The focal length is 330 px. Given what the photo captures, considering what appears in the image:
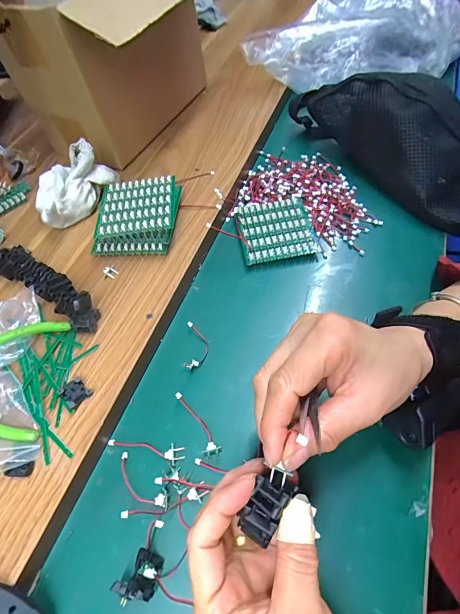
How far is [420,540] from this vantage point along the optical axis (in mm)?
236

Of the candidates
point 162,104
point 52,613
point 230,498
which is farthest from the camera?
point 162,104

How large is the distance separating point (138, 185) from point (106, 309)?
14.8cm

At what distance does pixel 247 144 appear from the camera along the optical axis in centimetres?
45.9

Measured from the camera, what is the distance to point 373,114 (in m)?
0.39

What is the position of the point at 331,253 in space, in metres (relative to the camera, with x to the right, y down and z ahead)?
(0.114, -0.060, 0.374)

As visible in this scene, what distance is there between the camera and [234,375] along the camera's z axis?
1.012 ft

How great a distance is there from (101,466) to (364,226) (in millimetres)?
363

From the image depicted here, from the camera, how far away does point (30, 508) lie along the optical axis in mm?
243

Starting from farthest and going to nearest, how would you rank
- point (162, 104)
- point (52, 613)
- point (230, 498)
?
1. point (162, 104)
2. point (52, 613)
3. point (230, 498)

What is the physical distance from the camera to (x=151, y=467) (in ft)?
0.88

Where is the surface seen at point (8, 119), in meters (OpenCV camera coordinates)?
(-0.363, -0.308, 0.547)

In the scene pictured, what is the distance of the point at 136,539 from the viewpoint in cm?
24.8

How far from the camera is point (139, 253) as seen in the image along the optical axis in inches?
13.91

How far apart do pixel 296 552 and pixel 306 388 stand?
7.9 centimetres

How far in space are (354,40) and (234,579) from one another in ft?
2.21

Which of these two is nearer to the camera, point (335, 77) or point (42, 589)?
point (42, 589)

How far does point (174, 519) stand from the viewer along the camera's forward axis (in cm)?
25.5

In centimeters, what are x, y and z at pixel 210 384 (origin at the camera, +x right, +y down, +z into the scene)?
(-1.8, 7.1, 30.6)

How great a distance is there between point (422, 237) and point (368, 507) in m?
0.28

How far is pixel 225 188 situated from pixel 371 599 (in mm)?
404

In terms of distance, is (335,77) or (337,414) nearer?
(337,414)

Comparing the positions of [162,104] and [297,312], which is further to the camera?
[162,104]
